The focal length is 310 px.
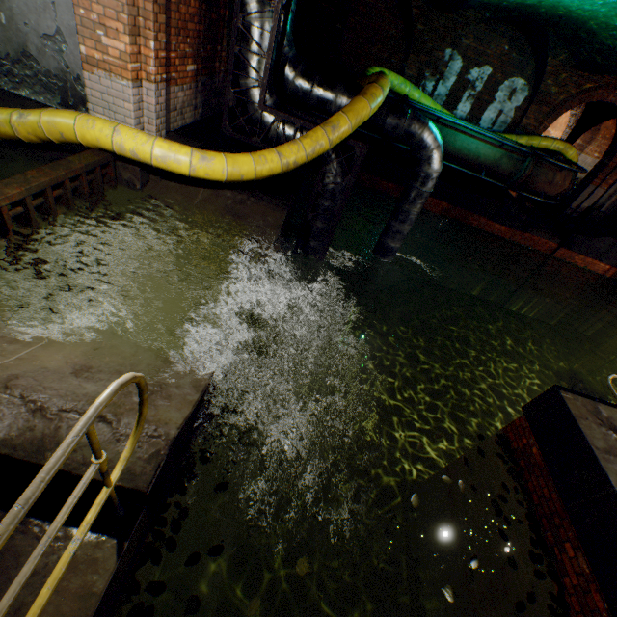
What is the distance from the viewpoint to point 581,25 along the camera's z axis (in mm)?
7812

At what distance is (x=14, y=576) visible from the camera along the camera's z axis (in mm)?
1729

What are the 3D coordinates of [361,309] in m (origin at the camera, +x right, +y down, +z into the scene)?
(1.64, 0.05, 9.63)

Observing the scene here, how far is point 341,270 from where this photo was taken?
46.5 feet

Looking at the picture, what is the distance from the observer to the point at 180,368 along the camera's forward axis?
9.78ft

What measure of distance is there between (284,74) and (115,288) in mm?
5341

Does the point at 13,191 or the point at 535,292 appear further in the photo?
the point at 535,292

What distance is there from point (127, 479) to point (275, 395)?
670 centimetres

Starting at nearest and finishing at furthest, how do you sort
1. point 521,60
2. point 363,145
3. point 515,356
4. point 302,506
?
point 363,145, point 302,506, point 521,60, point 515,356

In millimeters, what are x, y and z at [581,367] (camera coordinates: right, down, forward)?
(12728, 2761, 14367)

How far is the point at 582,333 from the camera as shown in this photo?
14.3 metres

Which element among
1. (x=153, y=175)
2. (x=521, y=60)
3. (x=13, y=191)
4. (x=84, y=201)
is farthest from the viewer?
(x=521, y=60)

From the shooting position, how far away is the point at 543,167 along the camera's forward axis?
31.6 ft

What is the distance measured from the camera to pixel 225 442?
6.95 meters

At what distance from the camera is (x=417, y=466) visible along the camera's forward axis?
8.22m

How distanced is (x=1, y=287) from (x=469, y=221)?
46.5 feet

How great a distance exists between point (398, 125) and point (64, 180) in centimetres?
592

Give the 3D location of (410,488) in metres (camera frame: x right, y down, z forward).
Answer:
(2.37, 4.20, 7.20)

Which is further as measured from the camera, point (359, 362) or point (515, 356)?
point (515, 356)

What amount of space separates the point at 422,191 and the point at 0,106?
798 cm

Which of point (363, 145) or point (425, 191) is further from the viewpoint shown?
point (425, 191)

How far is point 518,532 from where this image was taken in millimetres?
4445

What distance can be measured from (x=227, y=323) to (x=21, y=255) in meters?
2.44
